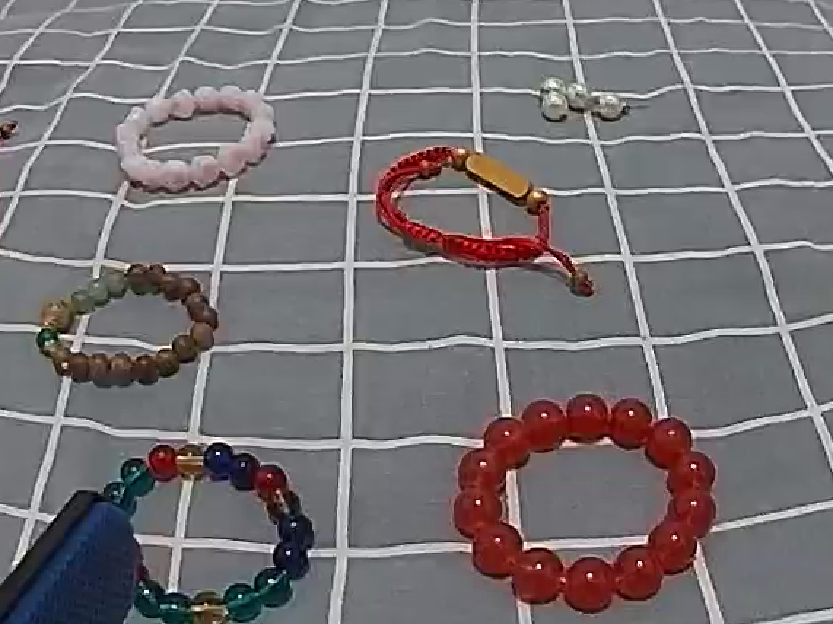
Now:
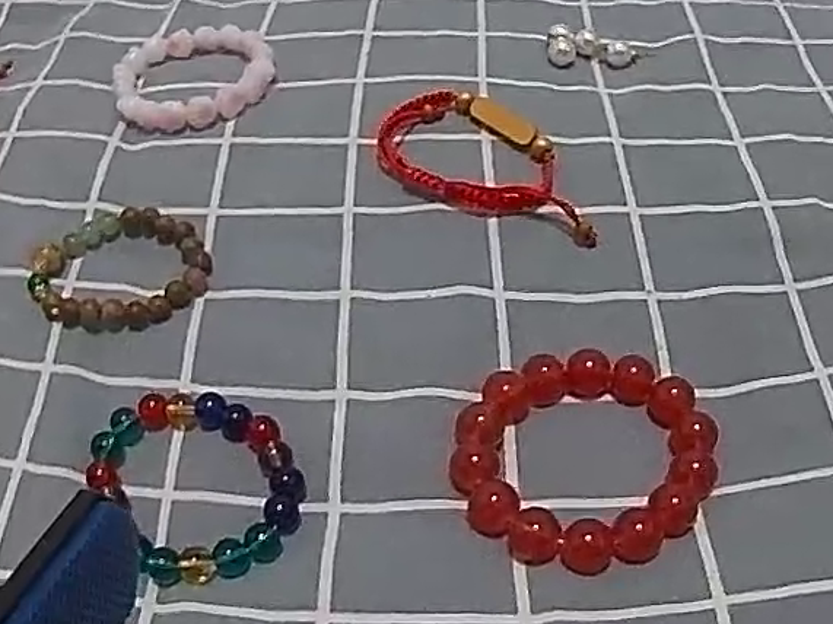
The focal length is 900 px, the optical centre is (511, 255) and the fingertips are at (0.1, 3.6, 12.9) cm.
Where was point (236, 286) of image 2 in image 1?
[242, 340]
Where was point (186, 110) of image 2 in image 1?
[189, 169]
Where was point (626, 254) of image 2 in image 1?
[621, 301]
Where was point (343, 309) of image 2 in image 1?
[346, 361]
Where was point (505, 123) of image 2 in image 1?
[500, 176]
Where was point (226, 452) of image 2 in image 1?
[236, 501]
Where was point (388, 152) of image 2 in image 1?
[387, 207]
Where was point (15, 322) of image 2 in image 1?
[25, 377]
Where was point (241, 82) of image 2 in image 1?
[242, 141]
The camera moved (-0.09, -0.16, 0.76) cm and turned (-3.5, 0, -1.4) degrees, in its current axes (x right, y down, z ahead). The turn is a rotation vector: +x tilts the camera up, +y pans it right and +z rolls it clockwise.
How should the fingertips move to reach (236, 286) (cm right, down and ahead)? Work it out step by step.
Same point in image 1: (242, 340)
Lens distortion: small
With the camera's turn undone = (242, 340) rotated by (3.5, 0, 1.4) degrees = (242, 278)
Parallax in y = 278 - 286 = -8 px, too small to triangulate
Depth by eye ≈ 28.6 cm
Right of the camera ≈ -9.0 cm
Down from the camera ≈ 1.0 cm
Offset = (right, down, depth) - fingertips = (-9.0, 1.0, 28.6) - (0.1, 3.6, 12.9) = (-9.1, -2.6, 15.7) cm
Between the fingers? no
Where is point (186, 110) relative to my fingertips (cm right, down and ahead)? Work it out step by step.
Same point in image 1: (189, 169)
Lens distortion: too large to triangulate
Depth by eye ≈ 33.4 cm
Right of the camera ≈ -12.8 cm
Down from the camera ≈ -5.7 cm
Offset = (right, down, depth) - fingertips = (-12.8, -5.7, 33.4) - (0.1, 3.6, 12.9) = (-12.9, -9.3, 20.5) cm
Between the fingers? no
